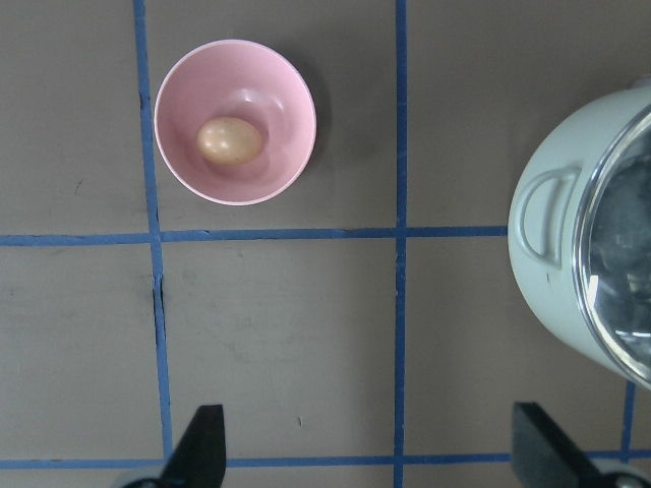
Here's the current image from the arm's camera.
the surface at (142, 392)–the surface at (457, 135) distance:
41 cm.
the surface at (457, 135) depth value:
45 cm.
depth reading for the surface at (142, 392):
48 cm.
depth at the surface at (20, 315):
47 cm.
